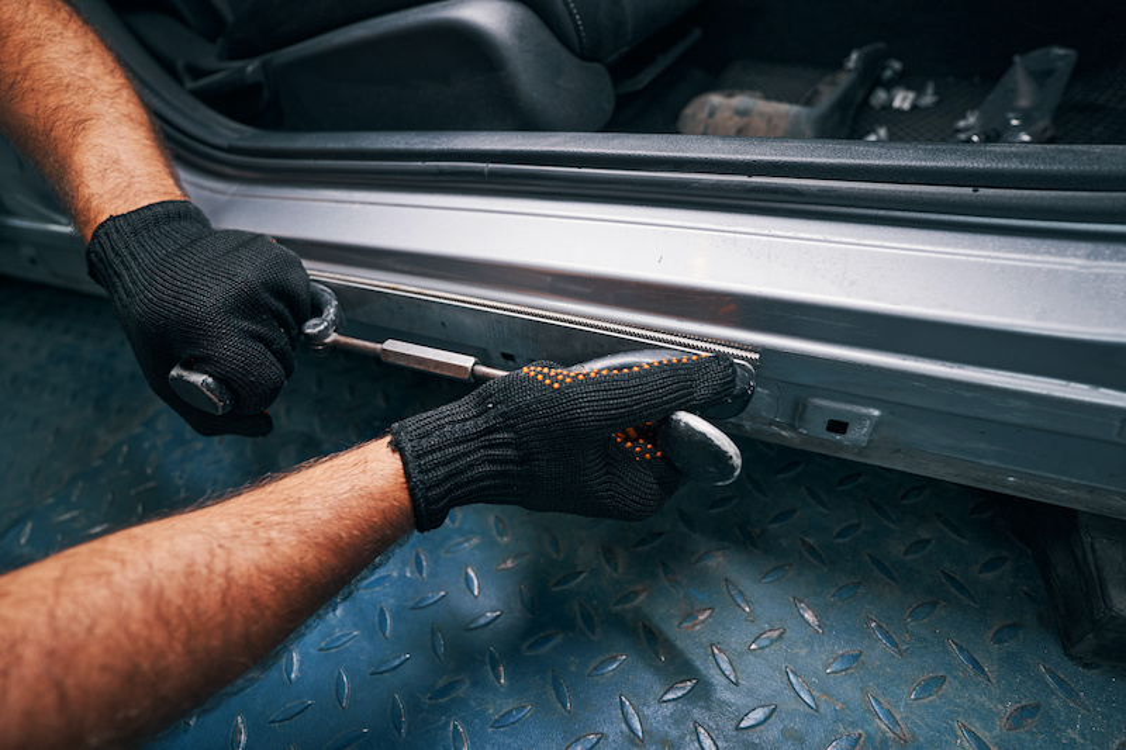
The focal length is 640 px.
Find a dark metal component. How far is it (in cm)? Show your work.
Location: (784, 116)
Edges: (680, 131), (878, 78)
Size in pixels = √((878 − 680)² + (131 − 78)²) = 205 px
Actual size ≈ 18.7 cm
Distance from the camera = focal length × actual size ÷ size in pixels = 640 × 18.7 ÷ 205 = 58.4 cm
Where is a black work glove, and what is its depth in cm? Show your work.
Location: (558, 441)
Edges: (403, 469), (729, 396)
Size in pixels = √((729 − 403)² + (469 − 396)²) = 334 px
Actual size ≈ 17.6 cm
Distance from the camera = focal length × actual size ÷ size in pixels = 640 × 17.6 ÷ 334 = 33.7 cm
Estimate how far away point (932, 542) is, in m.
0.43
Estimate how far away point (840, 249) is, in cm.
32.1
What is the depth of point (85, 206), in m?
0.41
